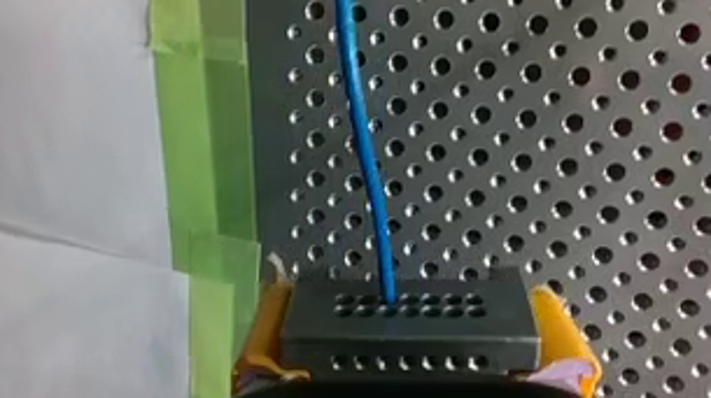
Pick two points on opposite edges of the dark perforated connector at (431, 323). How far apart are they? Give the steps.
Actual size ≈ 4.0 cm
Opposite edges: (283, 323), (534, 323)
Apparent size = 534 − 283 = 251 px
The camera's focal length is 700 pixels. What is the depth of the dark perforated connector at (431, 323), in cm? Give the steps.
Depth = focal length × actual size / apparent size = 700 × 4.0 / 251 = 11.2 cm
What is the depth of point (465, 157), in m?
0.324
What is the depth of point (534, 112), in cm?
31.1
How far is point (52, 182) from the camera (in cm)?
39.3
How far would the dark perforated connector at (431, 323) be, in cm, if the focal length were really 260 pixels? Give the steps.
Depth = focal length × actual size / apparent size = 260 × 4.0 / 251 = 4.1 cm
